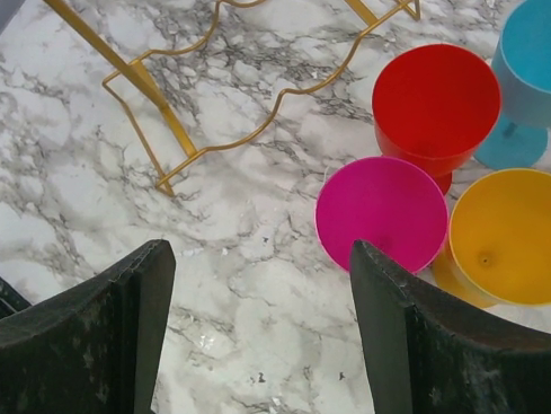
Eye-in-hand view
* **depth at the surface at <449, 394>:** 6.4cm
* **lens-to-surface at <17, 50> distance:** 62.4cm
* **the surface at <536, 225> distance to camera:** 30.5cm
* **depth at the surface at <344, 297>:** 43.9cm
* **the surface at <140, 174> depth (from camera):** 52.7cm
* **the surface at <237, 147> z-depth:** 50.5cm
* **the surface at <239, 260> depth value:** 47.3cm
